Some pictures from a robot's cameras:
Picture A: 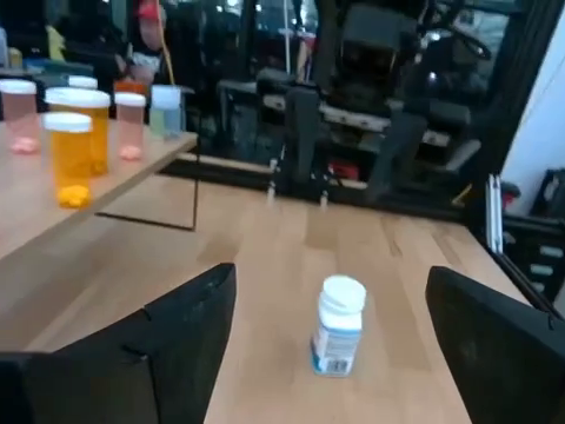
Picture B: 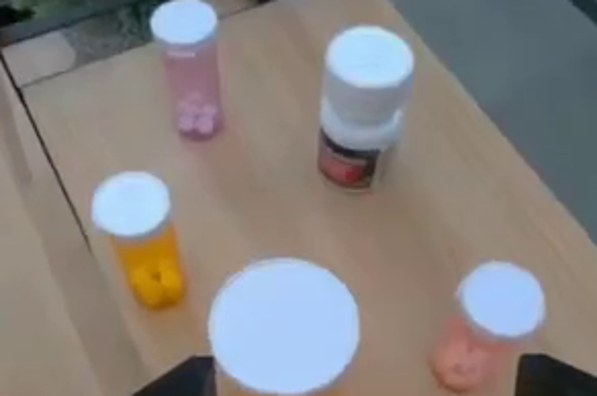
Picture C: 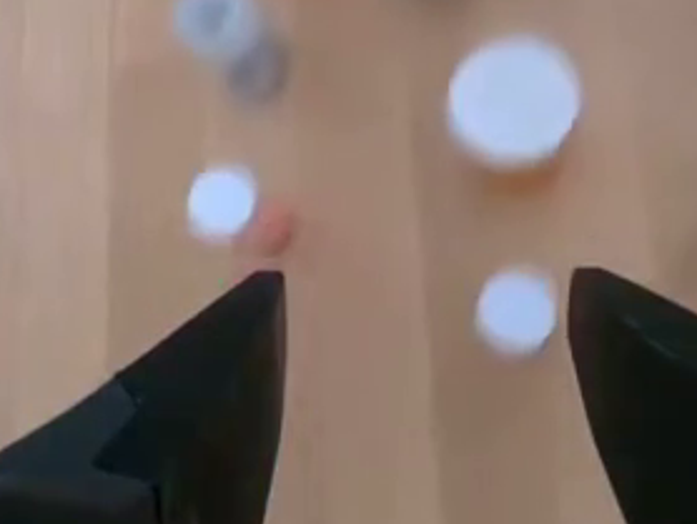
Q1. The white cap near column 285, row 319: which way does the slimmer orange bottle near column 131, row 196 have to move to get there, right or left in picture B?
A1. Right.

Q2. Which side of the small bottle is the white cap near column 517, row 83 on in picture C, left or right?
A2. Right.

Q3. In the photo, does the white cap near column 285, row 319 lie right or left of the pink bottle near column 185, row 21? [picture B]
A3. Right.

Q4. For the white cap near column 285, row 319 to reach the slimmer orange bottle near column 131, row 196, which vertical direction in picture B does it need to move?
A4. Up.

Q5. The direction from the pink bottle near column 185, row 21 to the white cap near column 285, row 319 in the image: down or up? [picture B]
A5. Down.

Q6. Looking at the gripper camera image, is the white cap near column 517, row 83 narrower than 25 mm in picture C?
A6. No.

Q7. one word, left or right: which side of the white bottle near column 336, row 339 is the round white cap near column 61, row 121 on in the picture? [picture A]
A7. Left.

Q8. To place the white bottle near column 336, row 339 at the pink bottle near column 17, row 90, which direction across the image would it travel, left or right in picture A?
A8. Left.

